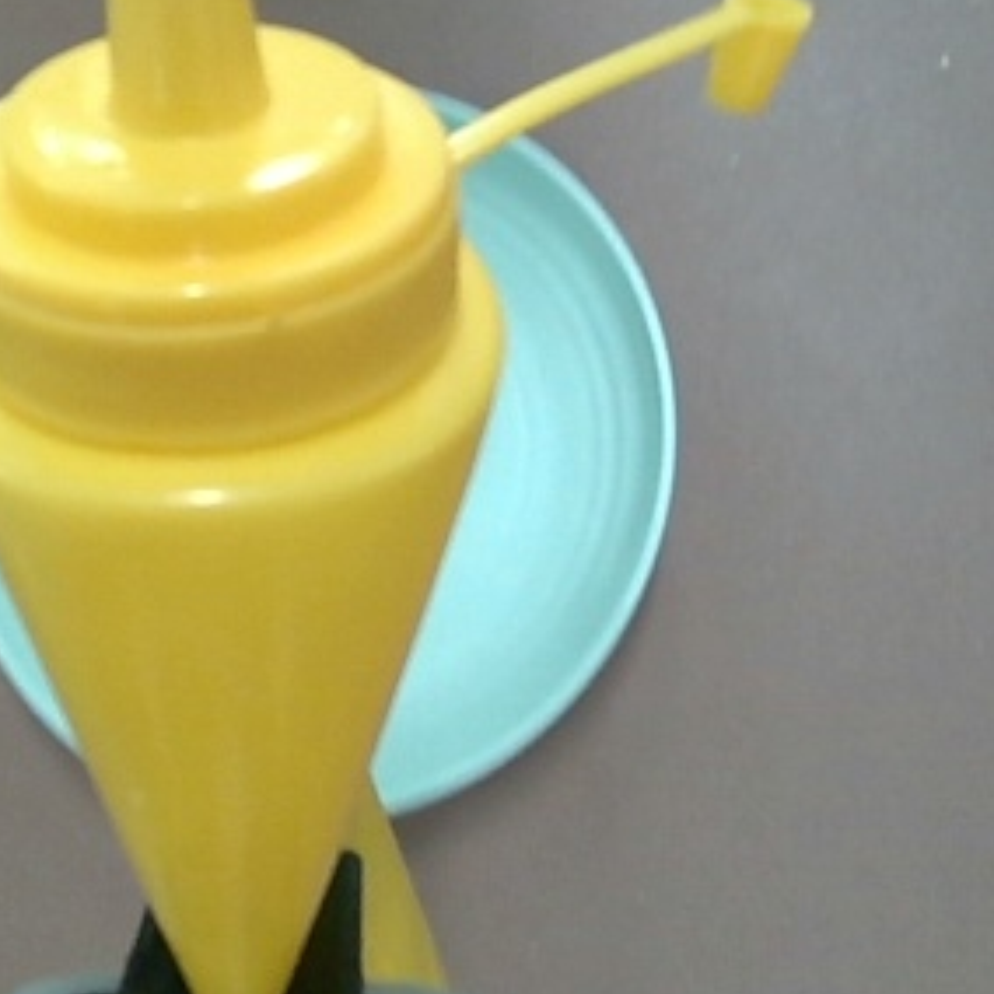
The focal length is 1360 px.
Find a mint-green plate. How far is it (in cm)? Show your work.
Pixel: (547, 565)
Endpoints: (502, 763), (591, 192)
Span in the image = sqrt((591 - 502)^2 + (763 - 192)^2) = 578 px
Real span: about 14.6 cm
Depth = focal length * real span / span in the image = 1360 * 14.6 / 578 = 34.4 cm
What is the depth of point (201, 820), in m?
0.11
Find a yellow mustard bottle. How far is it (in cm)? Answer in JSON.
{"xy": [215, 337], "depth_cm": 8.3}
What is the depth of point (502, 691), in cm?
34.1
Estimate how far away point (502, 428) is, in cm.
36.4
